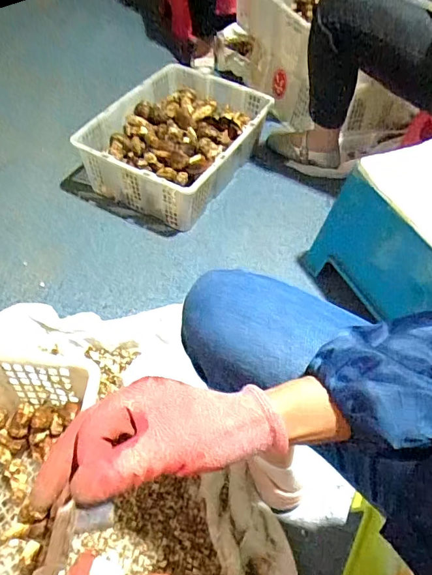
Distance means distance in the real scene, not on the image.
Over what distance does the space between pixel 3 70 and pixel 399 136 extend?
1237mm

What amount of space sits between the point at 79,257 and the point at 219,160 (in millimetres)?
397

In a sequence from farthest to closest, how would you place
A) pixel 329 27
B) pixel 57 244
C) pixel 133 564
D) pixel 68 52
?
pixel 68 52, pixel 57 244, pixel 329 27, pixel 133 564

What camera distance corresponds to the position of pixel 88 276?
1004 mm

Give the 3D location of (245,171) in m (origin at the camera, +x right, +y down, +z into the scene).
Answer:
(0.081, -0.321, 1.237)

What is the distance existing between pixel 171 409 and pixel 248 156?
1.067 m

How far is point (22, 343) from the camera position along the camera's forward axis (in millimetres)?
889

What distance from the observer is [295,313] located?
1.323 ft

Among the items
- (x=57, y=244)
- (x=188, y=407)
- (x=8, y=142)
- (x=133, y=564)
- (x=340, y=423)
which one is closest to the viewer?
(x=188, y=407)

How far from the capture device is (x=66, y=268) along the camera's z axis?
1012 mm

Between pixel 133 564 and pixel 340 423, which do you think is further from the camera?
pixel 133 564

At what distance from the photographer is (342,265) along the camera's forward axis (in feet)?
3.126

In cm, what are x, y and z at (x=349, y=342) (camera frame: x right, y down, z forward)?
(10.0, 4.1, 33.4)

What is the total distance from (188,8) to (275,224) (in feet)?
3.027

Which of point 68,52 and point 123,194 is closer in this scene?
point 123,194

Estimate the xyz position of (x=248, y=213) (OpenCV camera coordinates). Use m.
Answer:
(0.087, -0.196, 1.178)

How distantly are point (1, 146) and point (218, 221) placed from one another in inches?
24.92

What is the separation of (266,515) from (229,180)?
31.86 inches

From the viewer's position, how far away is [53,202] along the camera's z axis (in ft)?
3.717

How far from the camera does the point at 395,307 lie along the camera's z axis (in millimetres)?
888

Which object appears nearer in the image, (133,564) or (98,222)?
(133,564)

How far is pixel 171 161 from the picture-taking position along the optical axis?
1.087 m

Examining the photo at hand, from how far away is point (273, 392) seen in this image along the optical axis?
324 millimetres
